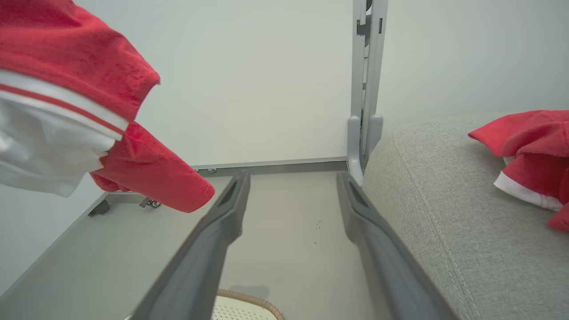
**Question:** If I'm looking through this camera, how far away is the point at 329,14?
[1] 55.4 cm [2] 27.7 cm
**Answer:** 1

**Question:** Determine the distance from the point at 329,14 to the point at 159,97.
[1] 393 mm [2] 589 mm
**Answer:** 2

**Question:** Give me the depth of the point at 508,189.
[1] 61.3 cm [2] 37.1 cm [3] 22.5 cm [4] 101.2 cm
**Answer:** 3

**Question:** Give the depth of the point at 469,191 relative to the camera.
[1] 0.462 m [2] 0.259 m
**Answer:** 2

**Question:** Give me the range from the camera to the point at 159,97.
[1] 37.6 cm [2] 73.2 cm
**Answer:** 2

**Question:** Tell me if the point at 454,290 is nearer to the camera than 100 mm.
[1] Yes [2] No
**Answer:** 2

